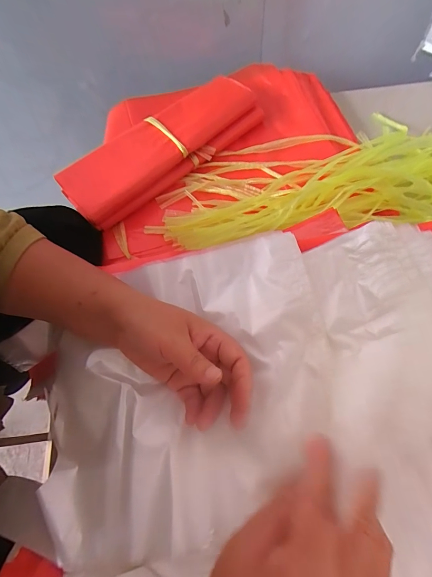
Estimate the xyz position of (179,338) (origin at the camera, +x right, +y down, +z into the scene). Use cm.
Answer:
(-3.2, 4.4, 27.0)

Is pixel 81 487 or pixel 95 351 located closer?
pixel 81 487

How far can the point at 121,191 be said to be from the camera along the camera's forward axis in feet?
1.634

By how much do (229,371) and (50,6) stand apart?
2.733 ft

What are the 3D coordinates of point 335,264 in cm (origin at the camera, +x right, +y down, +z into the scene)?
(12.2, -2.4, 31.5)

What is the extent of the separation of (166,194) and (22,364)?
1.100 feet

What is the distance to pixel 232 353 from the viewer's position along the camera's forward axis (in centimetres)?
28.4

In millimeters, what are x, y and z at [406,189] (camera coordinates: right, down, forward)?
(297, -154, 480)

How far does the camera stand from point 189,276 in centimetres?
34.6

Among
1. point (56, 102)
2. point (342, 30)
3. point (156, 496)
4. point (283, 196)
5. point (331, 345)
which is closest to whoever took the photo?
point (156, 496)

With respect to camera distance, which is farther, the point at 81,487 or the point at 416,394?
the point at 81,487

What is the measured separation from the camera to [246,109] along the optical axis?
1.796 feet

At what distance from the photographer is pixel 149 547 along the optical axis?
241mm

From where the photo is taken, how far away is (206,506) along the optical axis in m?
0.256

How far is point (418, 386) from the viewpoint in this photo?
263 mm

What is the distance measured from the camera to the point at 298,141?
53.2 centimetres

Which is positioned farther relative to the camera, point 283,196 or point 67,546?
point 283,196

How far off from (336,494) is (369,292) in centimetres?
18.2

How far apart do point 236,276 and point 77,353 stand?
20.1cm

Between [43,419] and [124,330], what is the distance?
71.2cm

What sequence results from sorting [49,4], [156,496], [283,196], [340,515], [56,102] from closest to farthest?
[340,515] < [156,496] < [283,196] < [49,4] < [56,102]

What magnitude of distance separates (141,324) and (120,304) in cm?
3.6

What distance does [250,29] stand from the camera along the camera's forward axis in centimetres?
66.5
